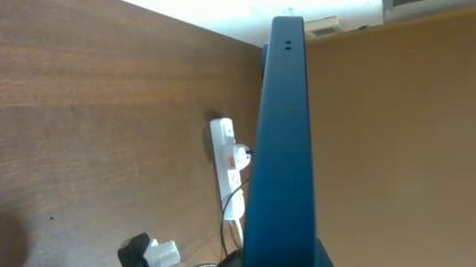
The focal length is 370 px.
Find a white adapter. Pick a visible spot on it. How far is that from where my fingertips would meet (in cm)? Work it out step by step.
Where the fingertips would meet: pixel (289, 256), depth ≈ 9.5 cm
White adapter: pixel (232, 156), depth ≈ 71.3 cm
Forward = object depth − fingertip depth = 71.3 − 9.5 = 61.8 cm
Right of the fingertips ≈ -11.6 cm
Down from the fingertips ≈ 2.4 cm
Distance = √(forward² + right² + down²) = √(61.8² + (-11.6)² + 2.4²) = 62.9 cm
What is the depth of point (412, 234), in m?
1.034
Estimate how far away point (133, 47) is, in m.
0.539
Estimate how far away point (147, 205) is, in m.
0.524
